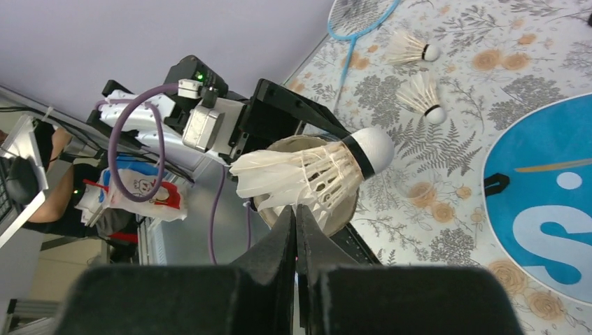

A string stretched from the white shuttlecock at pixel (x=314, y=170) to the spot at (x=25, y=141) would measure 0.728 metres.
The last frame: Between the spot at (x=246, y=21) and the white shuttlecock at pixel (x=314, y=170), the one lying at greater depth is the spot at (x=246, y=21).
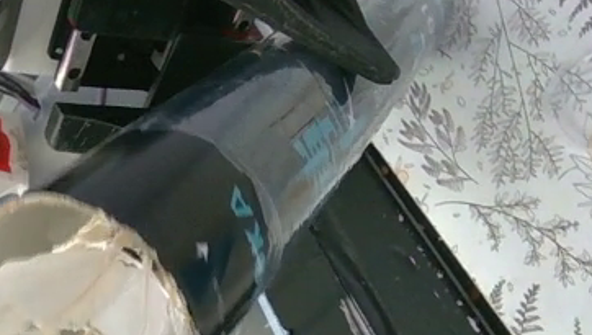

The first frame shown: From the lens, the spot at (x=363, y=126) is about 0.572 metres away.
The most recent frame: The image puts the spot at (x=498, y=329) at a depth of 0.425 metres.
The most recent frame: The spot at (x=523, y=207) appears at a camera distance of 0.439 metres.
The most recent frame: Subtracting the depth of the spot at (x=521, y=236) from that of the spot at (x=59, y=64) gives -0.125 metres.
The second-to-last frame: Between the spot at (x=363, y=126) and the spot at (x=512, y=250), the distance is 0.314 metres.
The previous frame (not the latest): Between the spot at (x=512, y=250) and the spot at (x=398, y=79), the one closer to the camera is the spot at (x=512, y=250).
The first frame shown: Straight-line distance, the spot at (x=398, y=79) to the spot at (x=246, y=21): 0.412 metres.
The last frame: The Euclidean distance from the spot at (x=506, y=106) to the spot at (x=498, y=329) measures 0.137 metres.
